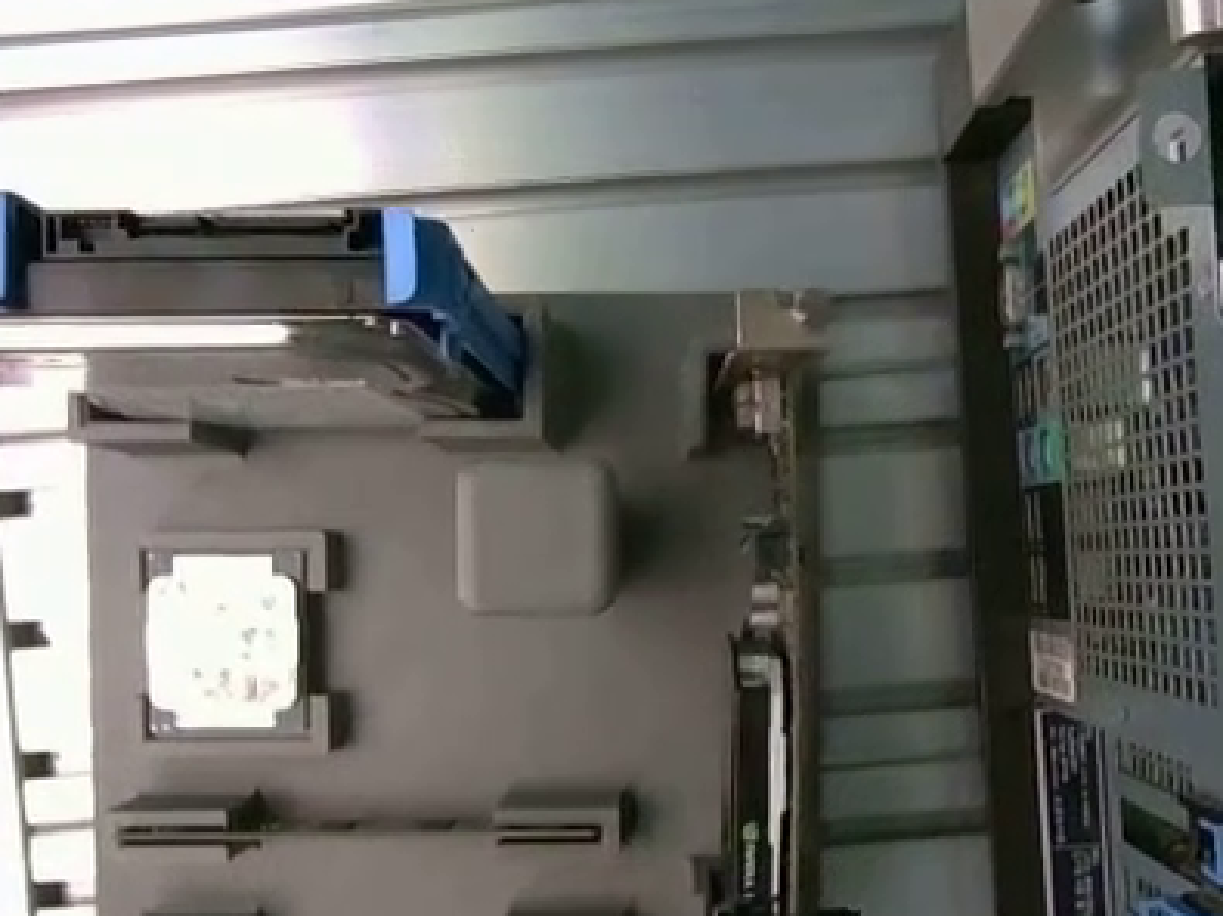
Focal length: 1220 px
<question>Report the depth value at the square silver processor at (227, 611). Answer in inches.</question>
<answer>13.7 inches</answer>
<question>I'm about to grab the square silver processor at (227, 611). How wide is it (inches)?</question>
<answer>1.8 inches</answer>
